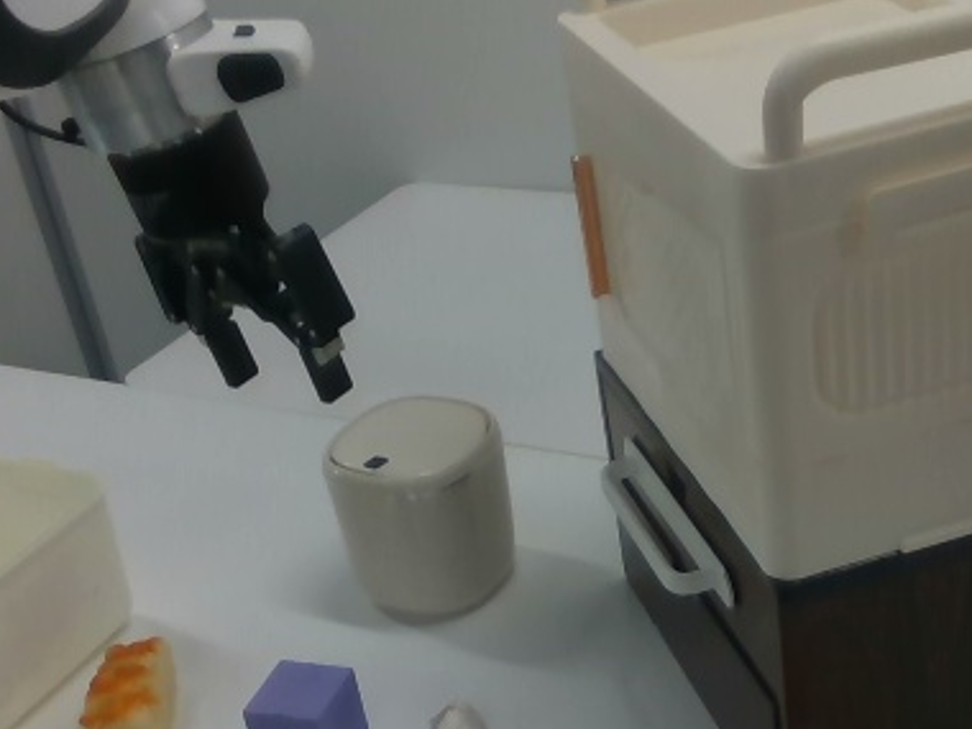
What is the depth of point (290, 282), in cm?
84.4
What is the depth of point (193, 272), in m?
0.887
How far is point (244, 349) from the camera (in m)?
0.959
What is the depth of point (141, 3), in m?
0.781
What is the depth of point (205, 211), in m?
0.838
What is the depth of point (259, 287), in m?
0.873
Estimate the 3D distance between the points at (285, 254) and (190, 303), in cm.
10.8
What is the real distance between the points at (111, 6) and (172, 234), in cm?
13.2
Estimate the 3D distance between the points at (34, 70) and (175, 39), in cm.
9.5
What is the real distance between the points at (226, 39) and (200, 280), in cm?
14.3
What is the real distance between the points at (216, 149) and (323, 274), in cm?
8.6
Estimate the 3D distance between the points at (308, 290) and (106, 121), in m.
0.133
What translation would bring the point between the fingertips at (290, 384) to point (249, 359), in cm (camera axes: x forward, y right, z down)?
2.7, -3.1, -1.9
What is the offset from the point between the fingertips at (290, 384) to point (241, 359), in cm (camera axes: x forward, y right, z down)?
2.3, -3.4, -1.8
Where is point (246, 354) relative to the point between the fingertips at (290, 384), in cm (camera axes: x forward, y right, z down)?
2.6, -3.2, -2.2
